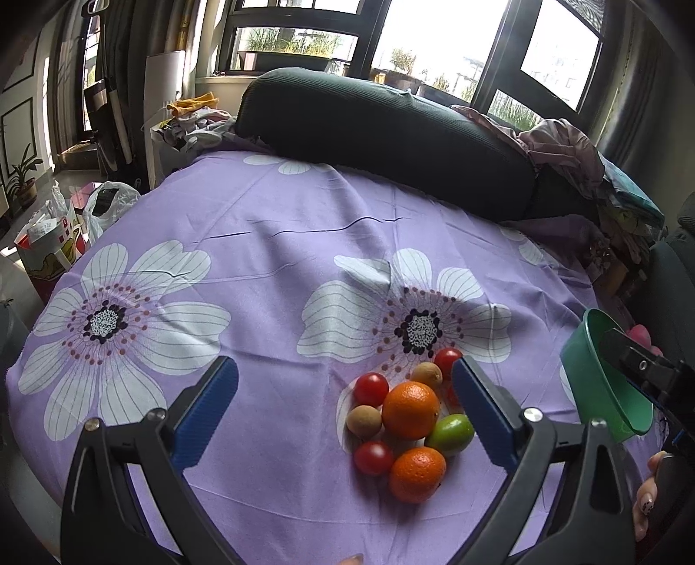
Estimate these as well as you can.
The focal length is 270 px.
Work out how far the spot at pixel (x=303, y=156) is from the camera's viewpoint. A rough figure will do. About 52cm.
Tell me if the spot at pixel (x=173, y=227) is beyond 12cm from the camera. Yes.
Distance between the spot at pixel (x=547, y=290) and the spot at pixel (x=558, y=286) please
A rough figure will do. About 4cm.
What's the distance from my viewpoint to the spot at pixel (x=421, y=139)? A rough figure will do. About 49cm.
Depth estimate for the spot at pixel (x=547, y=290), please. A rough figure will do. About 38cm.
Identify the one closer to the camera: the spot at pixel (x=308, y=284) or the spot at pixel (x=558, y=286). The spot at pixel (x=308, y=284).
